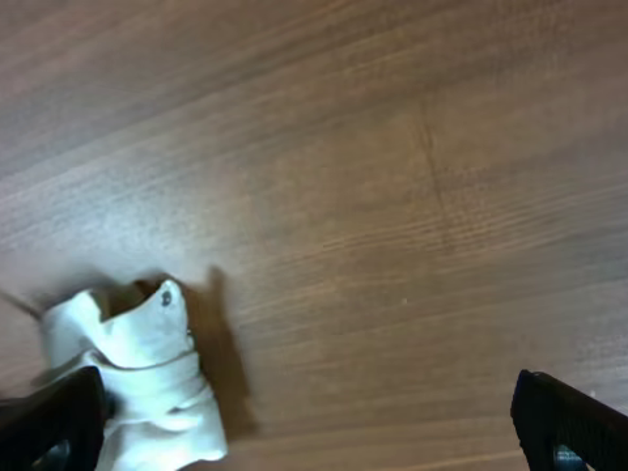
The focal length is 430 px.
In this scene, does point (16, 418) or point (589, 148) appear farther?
point (589, 148)

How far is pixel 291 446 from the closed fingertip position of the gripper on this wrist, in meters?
0.226

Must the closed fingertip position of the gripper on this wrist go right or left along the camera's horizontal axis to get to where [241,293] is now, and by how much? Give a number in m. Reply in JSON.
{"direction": "left", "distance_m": 0.050}

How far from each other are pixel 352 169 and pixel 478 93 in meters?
0.084

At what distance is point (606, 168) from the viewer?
0.231 m

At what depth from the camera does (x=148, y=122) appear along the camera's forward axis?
288mm

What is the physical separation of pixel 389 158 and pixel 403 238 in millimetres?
49

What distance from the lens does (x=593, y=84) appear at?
0.747 feet

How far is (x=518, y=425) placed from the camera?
0.309 ft

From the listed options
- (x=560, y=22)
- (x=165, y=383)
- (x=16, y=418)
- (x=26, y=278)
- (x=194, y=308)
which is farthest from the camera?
(x=26, y=278)

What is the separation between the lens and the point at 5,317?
0.333 meters

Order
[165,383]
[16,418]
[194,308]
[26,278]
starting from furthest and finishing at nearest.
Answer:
[26,278] → [194,308] → [165,383] → [16,418]

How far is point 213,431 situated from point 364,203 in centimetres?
18.2

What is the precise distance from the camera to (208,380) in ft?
0.983

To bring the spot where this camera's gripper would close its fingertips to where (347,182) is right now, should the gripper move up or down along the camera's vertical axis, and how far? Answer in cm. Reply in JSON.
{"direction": "up", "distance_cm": 6.7}

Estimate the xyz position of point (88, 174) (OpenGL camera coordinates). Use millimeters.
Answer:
(-161, 43, -303)

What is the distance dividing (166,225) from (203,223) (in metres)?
0.028

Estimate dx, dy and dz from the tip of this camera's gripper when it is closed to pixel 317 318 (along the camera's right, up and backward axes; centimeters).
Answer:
(0.1, -2.0, -18.2)

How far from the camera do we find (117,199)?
11.80 inches

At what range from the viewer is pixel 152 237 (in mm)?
297

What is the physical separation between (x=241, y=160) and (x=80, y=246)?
0.140 metres

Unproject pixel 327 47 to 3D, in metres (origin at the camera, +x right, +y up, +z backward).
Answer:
(0.008, 0.114, -0.257)

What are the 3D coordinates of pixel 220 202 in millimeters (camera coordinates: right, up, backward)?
(-62, 22, -283)

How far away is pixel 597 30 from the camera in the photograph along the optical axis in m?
0.224

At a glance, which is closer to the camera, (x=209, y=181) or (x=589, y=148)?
(x=589, y=148)

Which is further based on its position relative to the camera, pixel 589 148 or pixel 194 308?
pixel 194 308

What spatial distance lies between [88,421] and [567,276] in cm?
24.7
